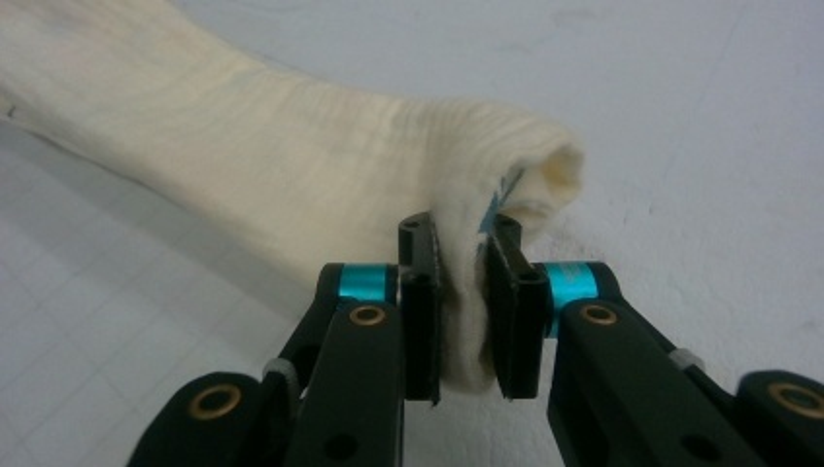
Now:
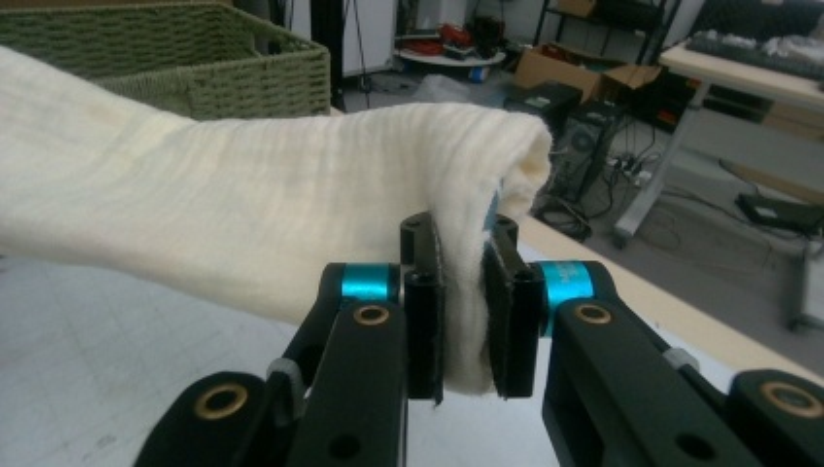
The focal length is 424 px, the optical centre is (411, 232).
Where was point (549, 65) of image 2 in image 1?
out of view
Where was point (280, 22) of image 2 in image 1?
out of view
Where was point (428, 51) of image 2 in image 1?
out of view
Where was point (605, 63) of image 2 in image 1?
out of view
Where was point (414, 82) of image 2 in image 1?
out of view
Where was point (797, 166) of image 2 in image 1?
out of view
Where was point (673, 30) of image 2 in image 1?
out of view
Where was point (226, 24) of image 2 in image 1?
out of view
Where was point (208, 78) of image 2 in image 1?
out of view
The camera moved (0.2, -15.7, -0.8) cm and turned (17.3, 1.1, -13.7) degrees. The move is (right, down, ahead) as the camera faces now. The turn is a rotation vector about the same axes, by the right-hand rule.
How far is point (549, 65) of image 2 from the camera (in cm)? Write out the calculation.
In image 1: out of view, so can't triangulate
Estimated depth ≈ 241.3 cm
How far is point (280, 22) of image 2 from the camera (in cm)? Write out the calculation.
In image 1: out of view, so can't triangulate
Estimated depth ≈ 124.6 cm
